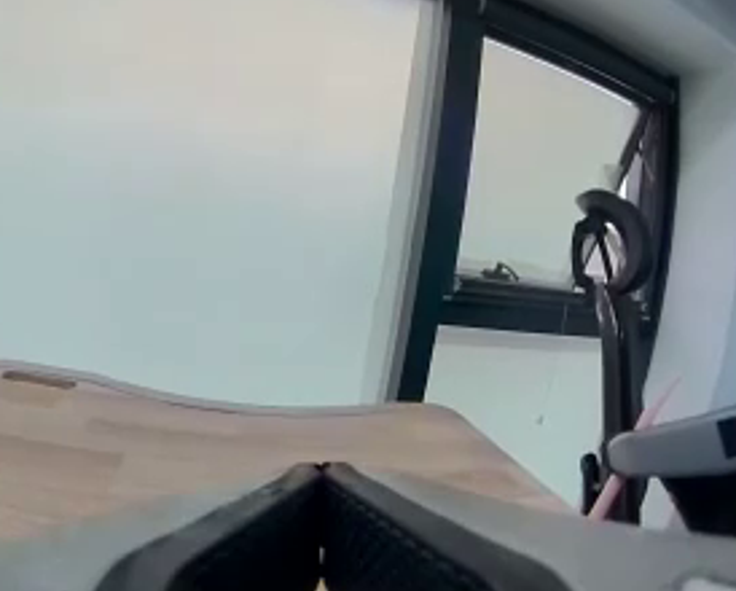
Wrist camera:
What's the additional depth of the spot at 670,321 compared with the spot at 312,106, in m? 0.307
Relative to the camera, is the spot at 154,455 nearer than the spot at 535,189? yes
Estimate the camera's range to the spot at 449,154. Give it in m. 0.952
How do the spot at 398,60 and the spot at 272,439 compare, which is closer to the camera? spot at 272,439
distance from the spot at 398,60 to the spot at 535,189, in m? 0.568
